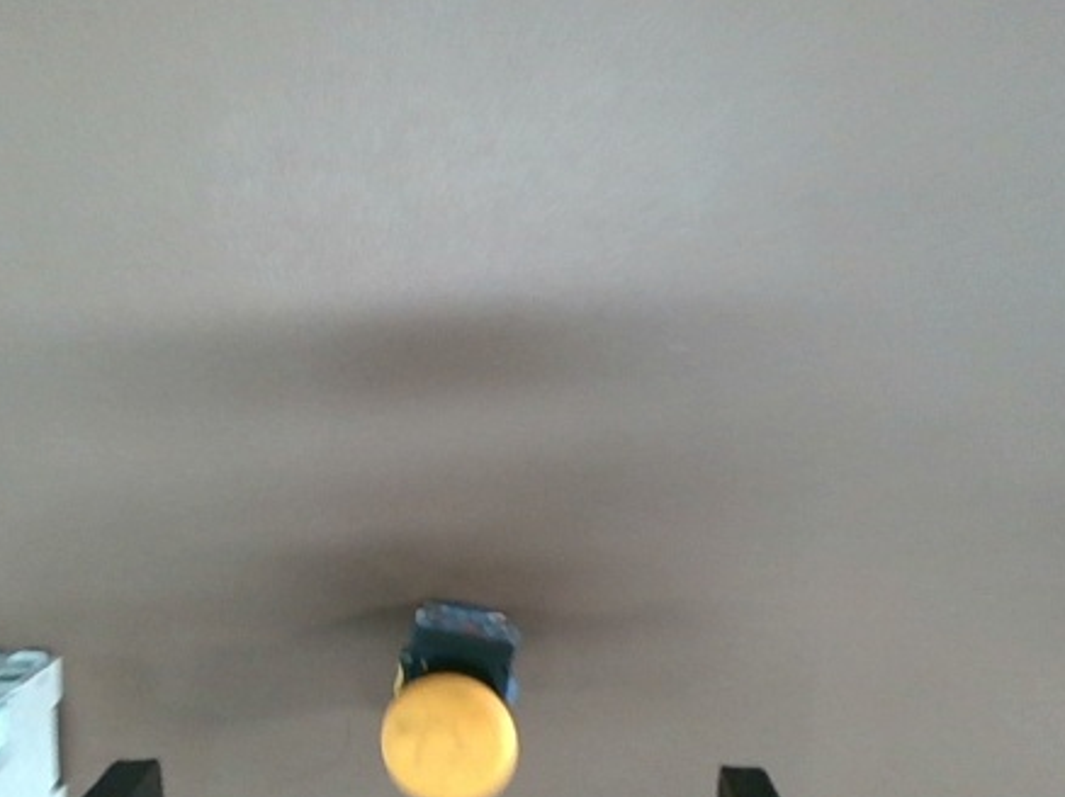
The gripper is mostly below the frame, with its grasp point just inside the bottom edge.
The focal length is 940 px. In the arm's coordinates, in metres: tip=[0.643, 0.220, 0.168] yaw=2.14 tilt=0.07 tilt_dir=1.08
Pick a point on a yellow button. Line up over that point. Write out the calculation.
Yellow button: pixel (448, 735)
Spot straight below the gripper: (460, 535)
Gap right in the image ≈ -0.003 m
Gap up in the image ≈ -0.038 m
Image right, in the arm's axes = (cos(yaw), sin(yaw)) = (cos(2.14), sin(2.14)) = (-0.539, 0.842)
Image up, in the arm's axes = (-sin(yaw), cos(yaw)) = (-0.842, -0.539)
Move = gap right × image right + gap up × image up = -0.003 × (-0.539, 0.842) + (-0.038) × (-0.842, -0.539) = (0.034, 0.018) m
Target = tip + move = (0.643, 0.220) + (0.034, 0.018) = (0.677, 0.238) m
Length of the move = √(0.034² + 0.018²) = 0.038 m
Lined up to begin with (within 0.02 m)? 0.038 ≥ 0.02, so no
